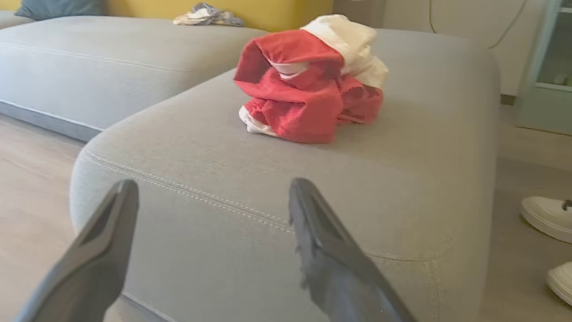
Estimate depth: the clothing near (306, 85). Measure in centimetres. -> approx. 50.8 centimeters
Quick one: the spot at (347, 77) nearer the lens than the spot at (9, 70)? -> yep
Estimate, in the real 3D scene, the distance from the clothing near (306, 85) to the seat near (416, 132). Measure in centimetres. -> approx. 16.9 centimeters
Given the spot at (561, 133) and the seat near (416, 132), return the one closer to the camera. -> the seat near (416, 132)
Camera-to-spot at (434, 107) range? Measure in centimetres. -> approx. 64.2 centimeters
